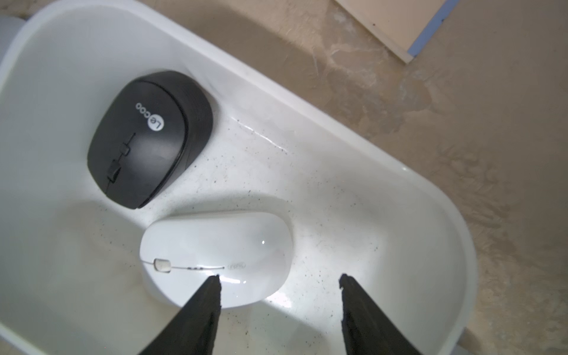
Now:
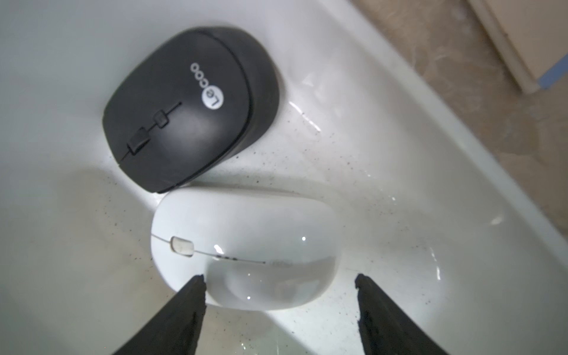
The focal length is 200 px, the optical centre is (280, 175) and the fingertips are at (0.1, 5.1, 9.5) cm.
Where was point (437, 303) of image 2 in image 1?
[383, 248]
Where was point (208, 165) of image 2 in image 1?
[167, 174]
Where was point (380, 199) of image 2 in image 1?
[315, 172]
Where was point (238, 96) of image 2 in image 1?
[174, 117]
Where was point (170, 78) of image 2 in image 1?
[124, 117]
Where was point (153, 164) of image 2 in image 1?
[128, 185]
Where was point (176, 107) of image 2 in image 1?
[132, 137]
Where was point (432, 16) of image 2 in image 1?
[320, 24]
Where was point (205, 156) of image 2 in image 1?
[163, 168]
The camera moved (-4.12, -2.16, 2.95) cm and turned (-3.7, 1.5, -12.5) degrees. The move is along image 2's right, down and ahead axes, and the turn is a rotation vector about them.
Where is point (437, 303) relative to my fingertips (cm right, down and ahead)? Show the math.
Same point in image 1: (383, 248)
Lens distortion: small
Without the rotation = (383, 248) rotated by (3.7, -1.5, 12.5) degrees = (358, 252)
Shift in x = 358 - 437 = -79 px
Pixels from centre = 358 - 280 = 78 px
Depth = (focal length * move right - pixels from centre * move ahead) / shift = (200 * (-4.12) - 78 * 2.95) / (-79) = (-824 - 230.1) / (-79) = -1054.1 / (-79) = 13.3 cm
Right of the camera: about 10.5 cm
Down from the camera: about 8.0 cm
From the fingertips = (right, down, depth) - fingertips = (10.5, 8.0, 13.3) - (0.1, 5.1, 9.5) = (10.4, 2.9, 3.8) cm
Is that point where the fingertips would close? no
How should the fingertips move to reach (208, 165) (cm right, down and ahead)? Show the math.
Same point in image 1: (167, 174)
Lens distortion: small
Without the rotation = (167, 174) rotated by (3.7, -1.5, 12.5) degrees = (164, 135)
Shift in x = 164 - 208 = -44 px
Pixels from centre = 164 - 280 = -116 px
Depth = (focal length * move right - pixels from centre * move ahead) / shift = (200 * (-4.12) - (-116) * 2.95) / (-44) = (-824 - (-342.2)) / (-44) = -481.8 / (-44) = 11.0 cm
Right of the camera = (x - centre x) * depth / focal length = (208 - 280) * 11.0 / 200 = -4.0 cm
Down from the camera = (y - centre y) * depth / focal length = (165 - 175) * 11.0 / 200 = -0.6 cm
From the fingertips = (right, down, depth) - fingertips = (-4.0, -0.6, 11.0) - (0.1, 5.1, 9.5) = (-4.1, -5.7, 1.5) cm
Is that point where the fingertips would close? no
